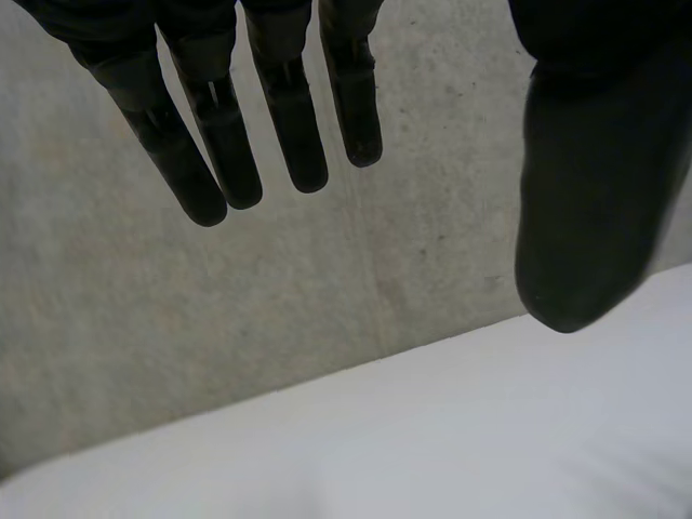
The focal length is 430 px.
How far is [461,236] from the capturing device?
2.339 ft

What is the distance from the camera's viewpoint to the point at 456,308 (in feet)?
2.355

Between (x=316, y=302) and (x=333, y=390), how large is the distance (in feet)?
0.452

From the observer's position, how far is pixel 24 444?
1.896 feet

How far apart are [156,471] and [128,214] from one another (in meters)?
0.340

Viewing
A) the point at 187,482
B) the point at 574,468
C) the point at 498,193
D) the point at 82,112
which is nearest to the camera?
the point at 574,468

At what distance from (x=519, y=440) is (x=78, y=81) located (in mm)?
689

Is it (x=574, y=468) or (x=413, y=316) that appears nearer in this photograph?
(x=574, y=468)

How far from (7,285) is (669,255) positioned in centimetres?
111.7

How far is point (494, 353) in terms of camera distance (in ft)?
1.974

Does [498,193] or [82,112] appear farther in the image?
[498,193]

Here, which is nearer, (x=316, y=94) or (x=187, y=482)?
(x=187, y=482)

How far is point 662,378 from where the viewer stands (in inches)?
17.03

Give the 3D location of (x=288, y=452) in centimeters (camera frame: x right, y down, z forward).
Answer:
(-6.4, 20.7, 46.1)

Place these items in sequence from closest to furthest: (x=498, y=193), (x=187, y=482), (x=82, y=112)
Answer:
(x=187, y=482)
(x=82, y=112)
(x=498, y=193)

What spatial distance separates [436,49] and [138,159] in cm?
49.0

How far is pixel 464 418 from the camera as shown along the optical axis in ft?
1.469

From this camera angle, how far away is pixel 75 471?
0.530 m

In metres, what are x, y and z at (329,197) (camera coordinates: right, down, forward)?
(-0.028, -0.102, 0.659)

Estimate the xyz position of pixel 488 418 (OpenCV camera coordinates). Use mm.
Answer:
(146, 162, 438)

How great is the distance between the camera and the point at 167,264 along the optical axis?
0.610m

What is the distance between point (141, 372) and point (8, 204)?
28.6 centimetres

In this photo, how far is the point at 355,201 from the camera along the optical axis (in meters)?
0.668
